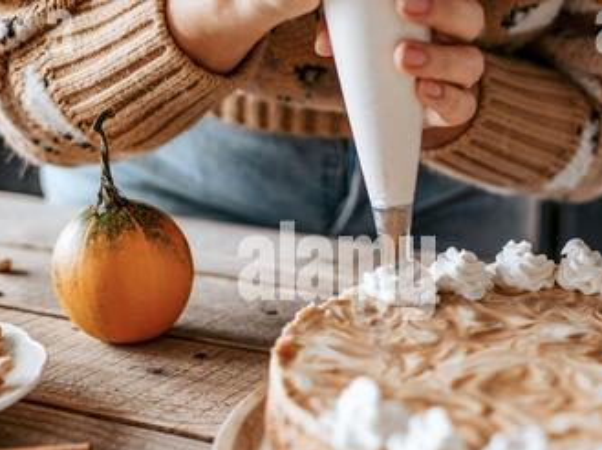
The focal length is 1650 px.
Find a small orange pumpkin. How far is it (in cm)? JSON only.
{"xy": [121, 266], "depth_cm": 87.4}
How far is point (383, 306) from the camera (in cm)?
82.6
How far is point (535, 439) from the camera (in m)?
0.678
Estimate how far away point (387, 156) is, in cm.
81.4
